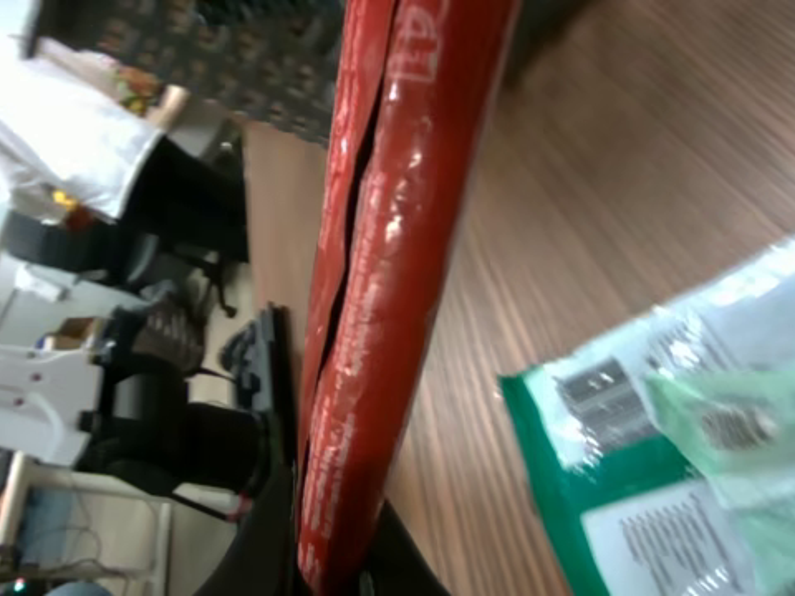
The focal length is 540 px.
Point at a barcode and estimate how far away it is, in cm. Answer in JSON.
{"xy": [737, 431], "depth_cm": 16.9}
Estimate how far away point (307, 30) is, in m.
0.339
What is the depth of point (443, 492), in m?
0.312
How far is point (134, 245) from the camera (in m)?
2.528
